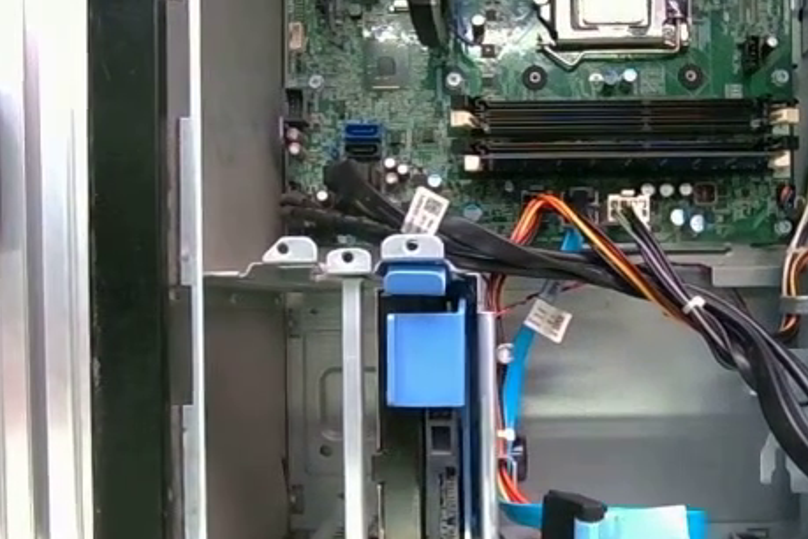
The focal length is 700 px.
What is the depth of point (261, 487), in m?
0.292
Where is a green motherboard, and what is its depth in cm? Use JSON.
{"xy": [361, 73], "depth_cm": 33.3}
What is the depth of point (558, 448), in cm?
35.0
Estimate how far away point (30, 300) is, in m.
0.352
